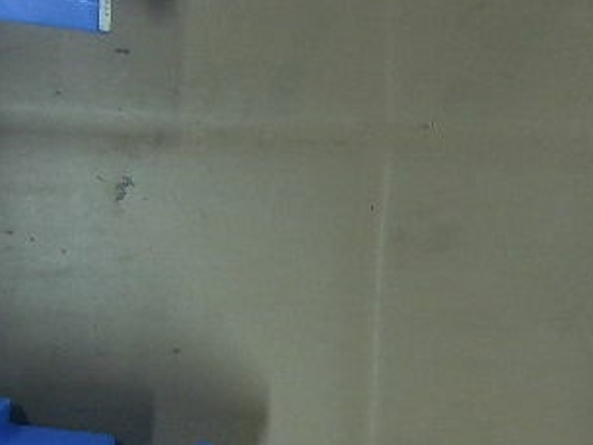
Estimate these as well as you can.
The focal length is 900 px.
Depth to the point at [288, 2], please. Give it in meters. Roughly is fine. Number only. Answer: 0.41
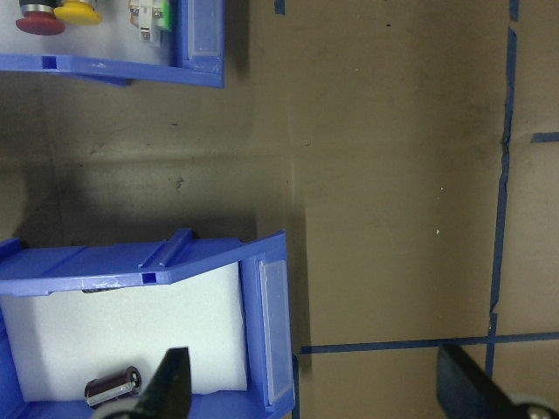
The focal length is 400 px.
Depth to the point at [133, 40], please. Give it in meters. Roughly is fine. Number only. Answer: 0.38
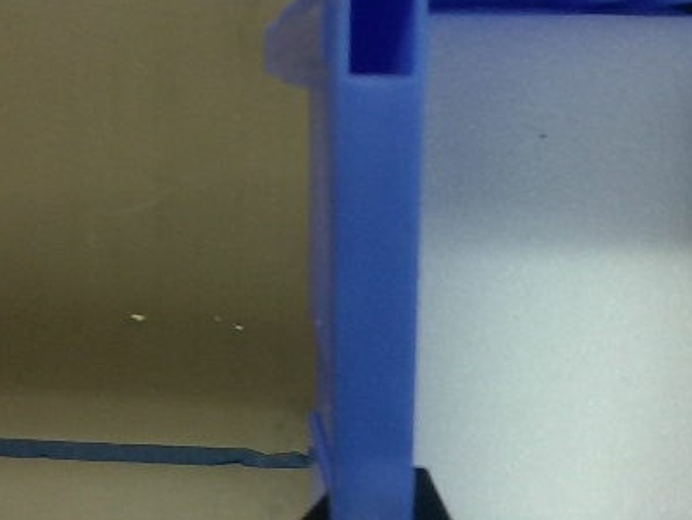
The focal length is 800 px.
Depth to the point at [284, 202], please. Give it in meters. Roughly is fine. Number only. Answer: 0.38
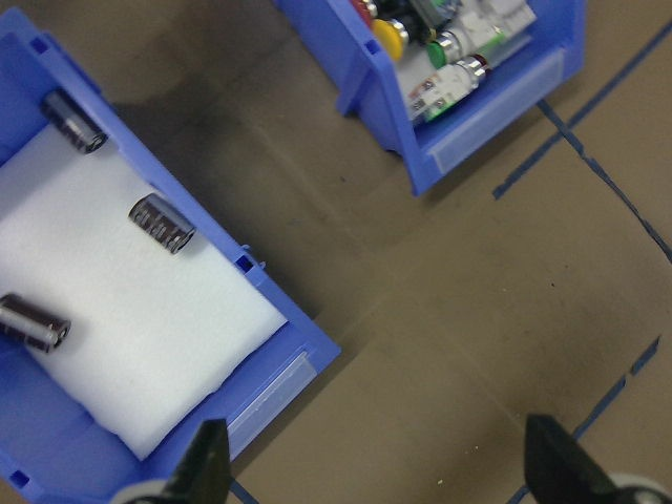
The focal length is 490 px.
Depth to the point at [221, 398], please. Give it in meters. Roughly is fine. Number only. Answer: 0.42
